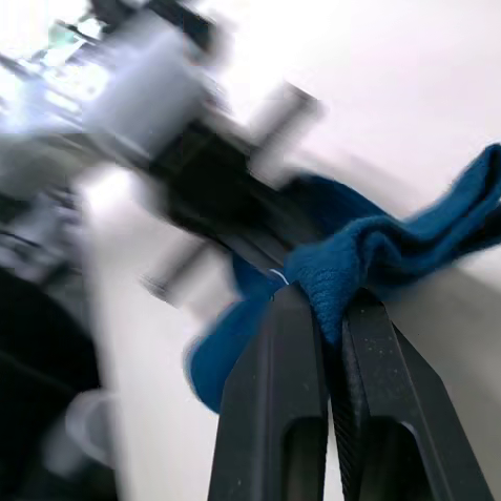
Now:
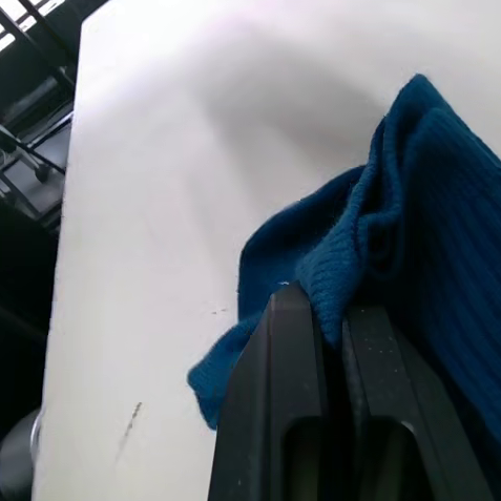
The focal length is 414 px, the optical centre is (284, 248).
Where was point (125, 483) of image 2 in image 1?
[175, 370]
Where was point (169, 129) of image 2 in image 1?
hidden
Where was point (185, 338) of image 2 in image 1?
[198, 290]
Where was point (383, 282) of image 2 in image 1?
[291, 210]
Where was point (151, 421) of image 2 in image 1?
[185, 336]
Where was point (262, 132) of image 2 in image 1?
hidden
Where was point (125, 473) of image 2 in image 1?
[174, 365]
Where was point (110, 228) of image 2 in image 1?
[133, 246]
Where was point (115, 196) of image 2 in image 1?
[132, 227]
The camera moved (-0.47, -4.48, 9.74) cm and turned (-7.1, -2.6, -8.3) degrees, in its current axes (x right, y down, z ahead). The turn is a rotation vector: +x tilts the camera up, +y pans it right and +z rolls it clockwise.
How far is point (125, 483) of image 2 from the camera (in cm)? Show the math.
Match in image 1: (175, 370)
Lens distortion: small
Without the rotation = (175, 370) rotated by (7.1, 2.6, 8.3) degrees = (185, 300)
Parallax in y = 300 - 483 = -183 px
Pixels from centre = 300 - 248 = 52 px
Depth = (focal length * move down - pixels from centre * move ahead) / parallax = (414 * (-4.48) - 52 * 9.74) / (-183) = (-1854.72 - 506.48) / (-183) = -2361.2 / (-183) = 12.9 cm
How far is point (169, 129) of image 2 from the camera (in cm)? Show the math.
Match in image 1: hidden, so can't triangulate
Depth by eye ≈ 25.0 cm
